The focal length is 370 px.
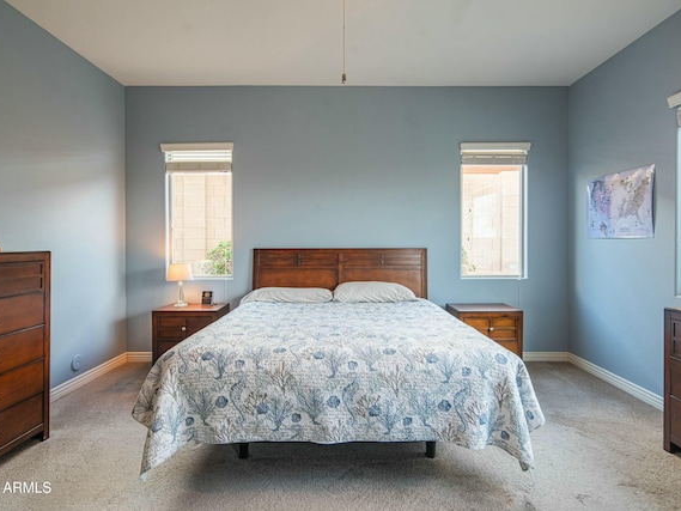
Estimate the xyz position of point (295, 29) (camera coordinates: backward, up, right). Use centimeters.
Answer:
(-290, 177, -35)

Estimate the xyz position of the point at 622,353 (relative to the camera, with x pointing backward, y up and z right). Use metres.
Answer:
(-3.16, -0.85, 2.45)

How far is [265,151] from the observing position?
3977 mm

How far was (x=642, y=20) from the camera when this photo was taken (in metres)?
2.75

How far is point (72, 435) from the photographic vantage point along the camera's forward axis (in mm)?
2459

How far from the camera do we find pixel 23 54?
110 inches

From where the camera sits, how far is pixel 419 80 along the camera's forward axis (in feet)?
12.4

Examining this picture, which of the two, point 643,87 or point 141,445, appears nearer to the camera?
point 141,445

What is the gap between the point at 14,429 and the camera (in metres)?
2.15

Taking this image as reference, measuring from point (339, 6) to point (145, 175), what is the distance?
8.69ft

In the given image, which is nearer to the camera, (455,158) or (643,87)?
(643,87)

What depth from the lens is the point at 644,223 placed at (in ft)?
9.61

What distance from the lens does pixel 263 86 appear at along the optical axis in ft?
13.0

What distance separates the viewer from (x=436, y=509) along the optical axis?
5.65ft

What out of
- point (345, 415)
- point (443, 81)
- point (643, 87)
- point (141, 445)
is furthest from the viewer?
point (443, 81)

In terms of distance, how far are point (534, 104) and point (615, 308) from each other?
2221mm

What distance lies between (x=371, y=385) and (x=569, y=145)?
3602 mm

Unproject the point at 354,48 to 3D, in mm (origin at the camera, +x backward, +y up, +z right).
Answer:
(-3164, 1770, 125)

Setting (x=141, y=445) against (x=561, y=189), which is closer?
(x=141, y=445)

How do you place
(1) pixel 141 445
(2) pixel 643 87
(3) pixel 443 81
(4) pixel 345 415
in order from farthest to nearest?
(3) pixel 443 81 > (2) pixel 643 87 > (1) pixel 141 445 > (4) pixel 345 415

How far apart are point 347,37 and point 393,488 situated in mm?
3164

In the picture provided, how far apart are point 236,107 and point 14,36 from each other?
1.75 metres

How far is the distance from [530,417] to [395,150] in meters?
2.89
